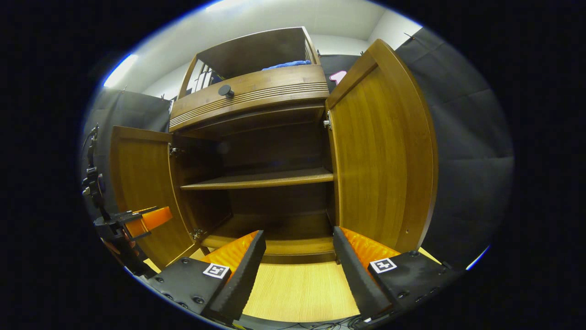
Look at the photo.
lens-to-spot at pixel (300, 194) distance	77.9cm
the spot at pixel (255, 115) observed depth	38.8cm
range to the spot at pixel (207, 216)	53.3cm
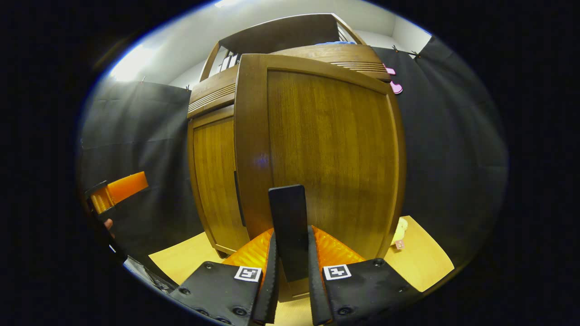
lens-to-spot at pixel (303, 210) distance	11.9cm
the spot at pixel (304, 122) observed depth	14.8cm
range to the spot at pixel (225, 129)	24.5cm
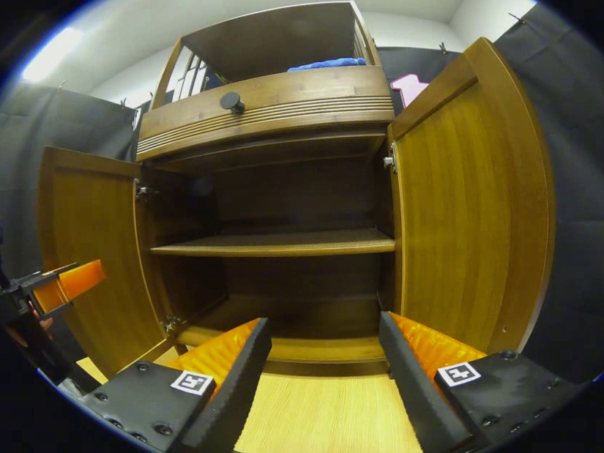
lens-to-spot at pixel (282, 240) distance	53.2cm
the spot at pixel (199, 327) observed depth	55.3cm
range to the spot at pixel (489, 242)	12.8cm
